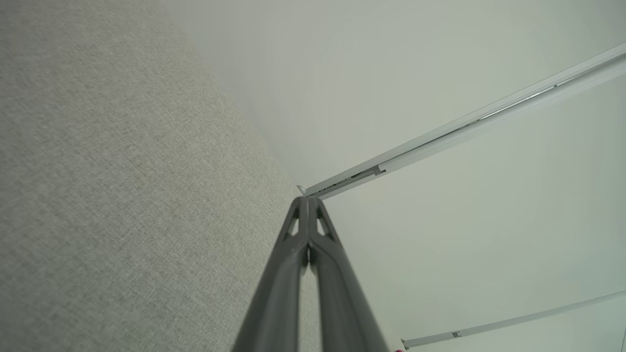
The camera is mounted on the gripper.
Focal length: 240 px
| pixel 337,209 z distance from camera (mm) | 810 |
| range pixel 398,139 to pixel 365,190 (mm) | 191 |
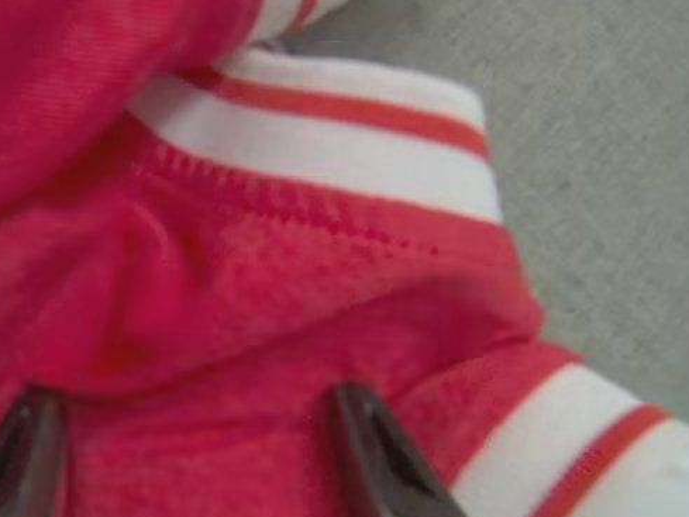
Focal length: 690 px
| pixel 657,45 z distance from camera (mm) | 184 |
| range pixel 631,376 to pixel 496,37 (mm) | 74 |
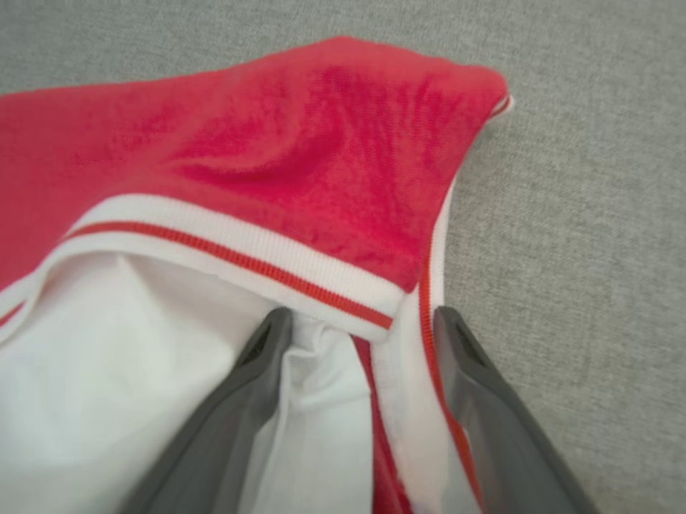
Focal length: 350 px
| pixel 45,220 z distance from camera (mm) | 109 |
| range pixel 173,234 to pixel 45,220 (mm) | 56 |
